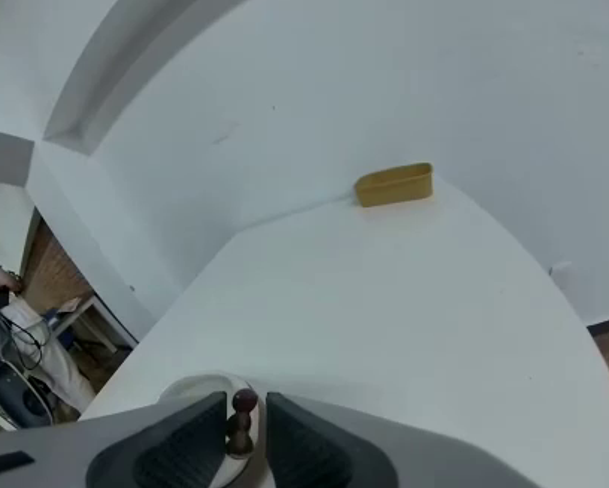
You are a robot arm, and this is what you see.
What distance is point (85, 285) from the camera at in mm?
1259 mm or so.
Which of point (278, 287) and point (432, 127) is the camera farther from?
Point (432, 127), by depth.
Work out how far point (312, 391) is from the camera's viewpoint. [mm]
Roughly 184 mm from the viewpoint.
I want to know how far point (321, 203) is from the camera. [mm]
659 mm from the camera.
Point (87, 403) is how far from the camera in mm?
Around 733 mm.
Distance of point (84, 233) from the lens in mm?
Its depth is about 651 mm.
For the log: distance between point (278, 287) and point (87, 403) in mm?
Around 1567 mm, point to point.
